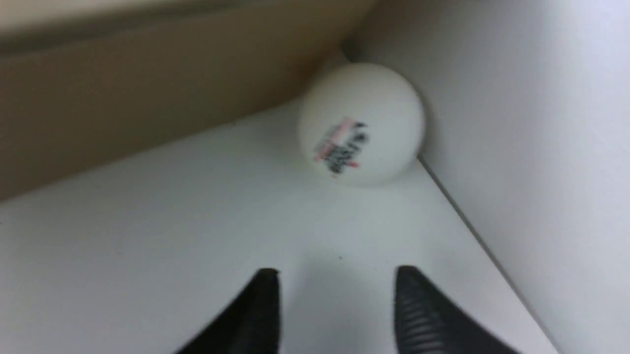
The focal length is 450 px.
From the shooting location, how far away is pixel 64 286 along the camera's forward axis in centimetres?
12.7

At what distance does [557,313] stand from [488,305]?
0.028 m

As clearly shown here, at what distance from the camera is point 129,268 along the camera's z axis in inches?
5.27

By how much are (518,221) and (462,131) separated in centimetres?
4.2

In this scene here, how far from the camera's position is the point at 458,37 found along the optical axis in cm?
14.9

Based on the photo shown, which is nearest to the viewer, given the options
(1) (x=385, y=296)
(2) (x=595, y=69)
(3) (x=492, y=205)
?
(2) (x=595, y=69)

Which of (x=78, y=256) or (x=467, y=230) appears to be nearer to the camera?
(x=78, y=256)

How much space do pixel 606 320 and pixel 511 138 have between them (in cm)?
7.2

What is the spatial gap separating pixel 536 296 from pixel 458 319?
0.305 ft

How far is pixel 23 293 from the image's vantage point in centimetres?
12.4

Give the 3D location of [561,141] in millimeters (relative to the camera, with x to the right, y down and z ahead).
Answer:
(76, -14, 144)

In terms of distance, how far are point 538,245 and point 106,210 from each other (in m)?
0.152

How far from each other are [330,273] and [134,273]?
0.061 m

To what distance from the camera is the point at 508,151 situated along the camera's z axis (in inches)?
6.30

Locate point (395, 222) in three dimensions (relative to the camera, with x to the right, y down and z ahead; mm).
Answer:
(26, 14, 164)

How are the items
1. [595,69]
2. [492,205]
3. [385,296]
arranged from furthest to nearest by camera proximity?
[492,205]
[385,296]
[595,69]

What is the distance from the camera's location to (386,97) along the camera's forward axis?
14.3 centimetres

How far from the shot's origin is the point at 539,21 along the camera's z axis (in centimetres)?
12.9

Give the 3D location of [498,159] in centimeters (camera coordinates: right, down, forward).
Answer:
(6.4, -0.9, 16.5)

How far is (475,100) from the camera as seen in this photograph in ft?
0.518

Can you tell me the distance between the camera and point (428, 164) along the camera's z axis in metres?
0.182

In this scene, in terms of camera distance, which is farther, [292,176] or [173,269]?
[292,176]
